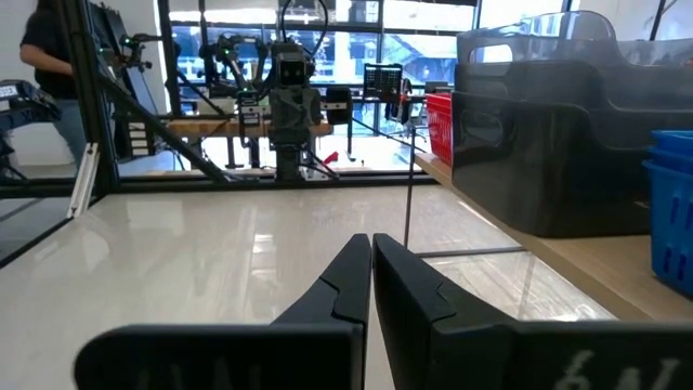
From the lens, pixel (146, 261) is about 466 mm away.
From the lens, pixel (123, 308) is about 375 mm away.
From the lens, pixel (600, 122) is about 213 mm away.
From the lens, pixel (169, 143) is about 722 mm away.
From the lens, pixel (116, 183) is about 697 mm away.
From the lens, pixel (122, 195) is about 699 mm away.
